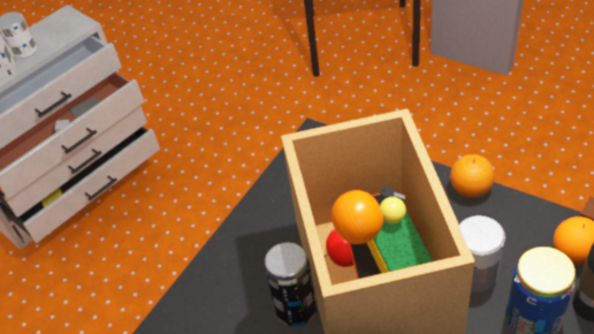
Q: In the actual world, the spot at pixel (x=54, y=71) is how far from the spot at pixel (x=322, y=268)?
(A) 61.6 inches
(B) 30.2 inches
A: A
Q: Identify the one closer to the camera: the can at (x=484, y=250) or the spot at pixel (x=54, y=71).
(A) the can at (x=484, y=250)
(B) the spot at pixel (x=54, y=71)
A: A
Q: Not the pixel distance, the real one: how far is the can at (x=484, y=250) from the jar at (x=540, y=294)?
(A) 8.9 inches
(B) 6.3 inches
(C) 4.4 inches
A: C
